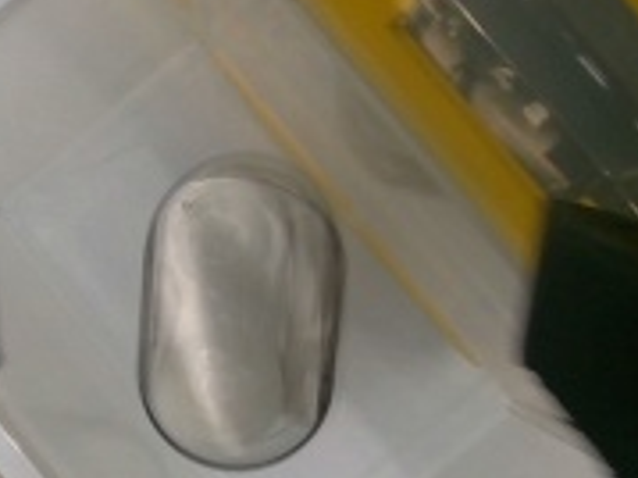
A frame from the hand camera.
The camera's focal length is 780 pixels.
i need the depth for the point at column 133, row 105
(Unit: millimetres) About 298 millimetres from the camera.
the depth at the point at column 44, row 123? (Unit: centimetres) Maybe 29.1 centimetres.
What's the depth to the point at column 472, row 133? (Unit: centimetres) 19.6 centimetres, roughly.
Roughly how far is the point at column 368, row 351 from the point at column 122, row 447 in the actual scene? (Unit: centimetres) Looks like 10.2 centimetres.
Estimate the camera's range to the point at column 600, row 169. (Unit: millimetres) Its depth is about 200 millimetres.
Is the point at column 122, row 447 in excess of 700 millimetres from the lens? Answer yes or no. No
